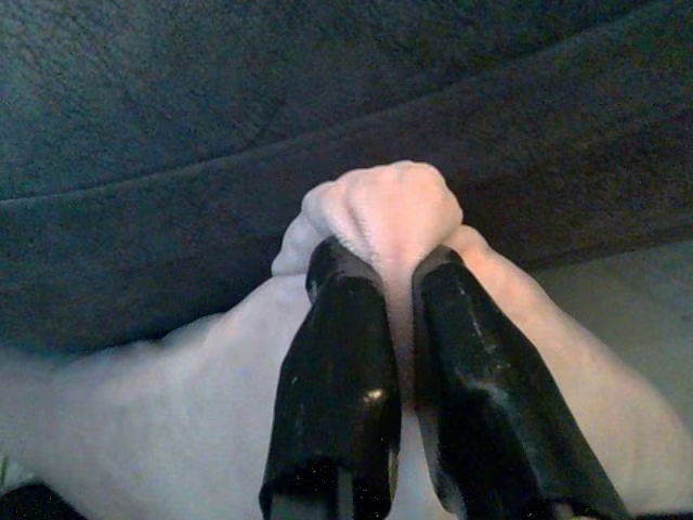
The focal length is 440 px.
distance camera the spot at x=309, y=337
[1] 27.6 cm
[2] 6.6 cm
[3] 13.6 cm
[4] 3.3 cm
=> [2]
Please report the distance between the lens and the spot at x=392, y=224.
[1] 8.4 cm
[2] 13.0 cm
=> [1]
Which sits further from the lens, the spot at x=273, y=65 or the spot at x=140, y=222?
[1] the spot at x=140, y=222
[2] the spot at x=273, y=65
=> [1]
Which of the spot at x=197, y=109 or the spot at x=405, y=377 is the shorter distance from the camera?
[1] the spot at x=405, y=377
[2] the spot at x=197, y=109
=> [1]
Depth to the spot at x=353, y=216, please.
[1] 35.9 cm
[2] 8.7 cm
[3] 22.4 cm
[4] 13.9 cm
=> [2]
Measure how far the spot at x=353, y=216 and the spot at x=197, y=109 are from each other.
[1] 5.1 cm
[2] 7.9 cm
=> [2]
